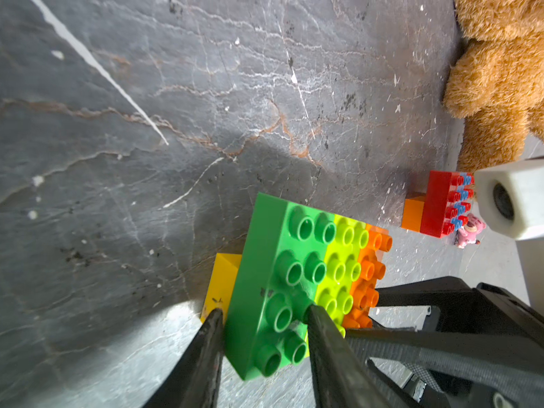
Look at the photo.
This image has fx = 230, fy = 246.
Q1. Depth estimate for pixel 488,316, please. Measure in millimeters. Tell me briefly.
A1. 132 millimetres or so.

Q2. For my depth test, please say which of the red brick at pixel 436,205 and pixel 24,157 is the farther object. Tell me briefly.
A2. The farther one is the red brick at pixel 436,205.

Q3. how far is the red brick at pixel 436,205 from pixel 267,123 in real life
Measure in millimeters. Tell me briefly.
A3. About 212 millimetres.

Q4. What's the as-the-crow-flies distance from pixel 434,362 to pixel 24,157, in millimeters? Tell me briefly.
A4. My estimate is 166 millimetres.

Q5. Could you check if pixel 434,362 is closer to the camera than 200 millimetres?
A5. yes

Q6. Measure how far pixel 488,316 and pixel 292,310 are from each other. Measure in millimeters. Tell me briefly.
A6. Around 122 millimetres.

